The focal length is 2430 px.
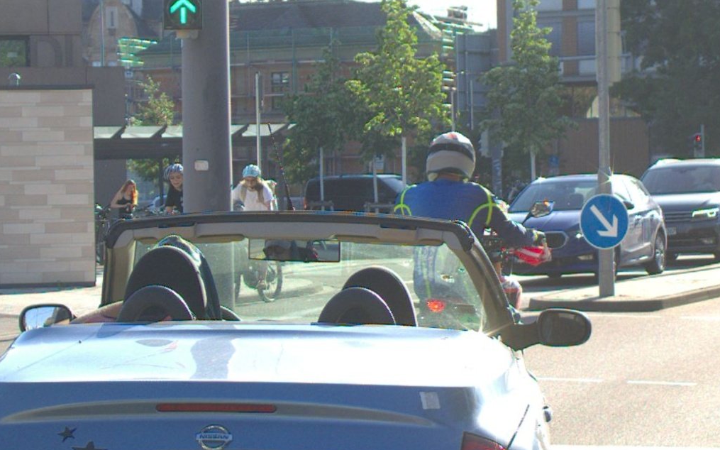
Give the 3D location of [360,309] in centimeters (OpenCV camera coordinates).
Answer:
(0, 24, 700)

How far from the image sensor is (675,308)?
25979 millimetres

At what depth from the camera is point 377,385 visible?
5989mm

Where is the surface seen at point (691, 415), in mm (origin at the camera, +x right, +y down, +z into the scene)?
(2125, 1211, 15648)

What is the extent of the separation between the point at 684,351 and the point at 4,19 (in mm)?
53609

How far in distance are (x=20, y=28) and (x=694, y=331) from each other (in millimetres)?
51274

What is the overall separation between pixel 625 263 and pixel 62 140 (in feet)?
27.3

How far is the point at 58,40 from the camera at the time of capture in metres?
72.4

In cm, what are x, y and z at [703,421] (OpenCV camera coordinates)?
(213, 121, 1515)

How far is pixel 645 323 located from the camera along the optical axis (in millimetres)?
24013

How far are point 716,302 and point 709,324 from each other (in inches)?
128

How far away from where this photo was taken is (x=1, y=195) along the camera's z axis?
3446 centimetres

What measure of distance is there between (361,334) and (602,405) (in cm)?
942

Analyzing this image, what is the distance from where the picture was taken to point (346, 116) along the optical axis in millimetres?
71909

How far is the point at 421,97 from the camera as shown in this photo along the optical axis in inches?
2134

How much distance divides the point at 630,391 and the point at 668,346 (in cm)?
431

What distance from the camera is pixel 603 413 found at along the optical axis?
15.6 metres

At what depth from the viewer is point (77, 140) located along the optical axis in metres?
34.7

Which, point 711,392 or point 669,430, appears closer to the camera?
point 669,430
